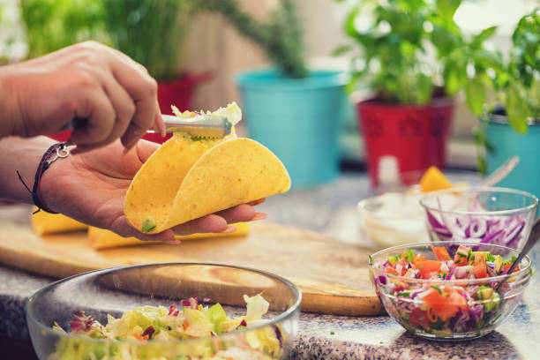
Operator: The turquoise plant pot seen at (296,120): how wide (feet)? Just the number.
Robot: 0.5
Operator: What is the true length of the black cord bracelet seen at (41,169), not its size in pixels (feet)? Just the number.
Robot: 0.2
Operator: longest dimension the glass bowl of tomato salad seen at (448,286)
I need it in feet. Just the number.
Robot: 0.4
